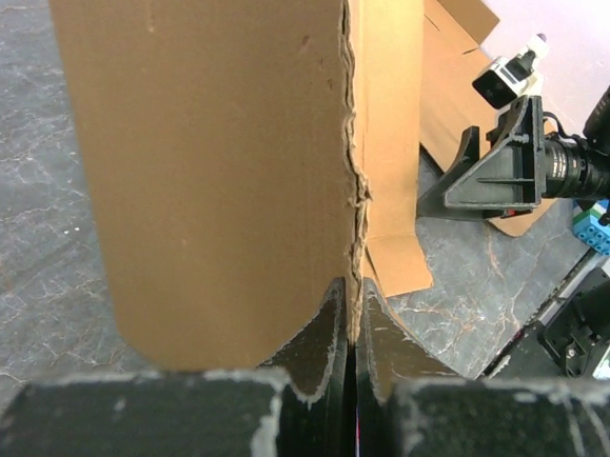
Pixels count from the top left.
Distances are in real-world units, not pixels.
The distance separating the spot at pixel [572, 71] and the spot at pixel [17, 16] is roughly 768 mm.
Straight-line distance, the spot at pixel [470, 134] to the spot at pixel [385, 360]: 427 mm.
In the real scene, the spot at pixel [579, 102] and the spot at pixel [440, 13] are separated by 308 mm, point to point.
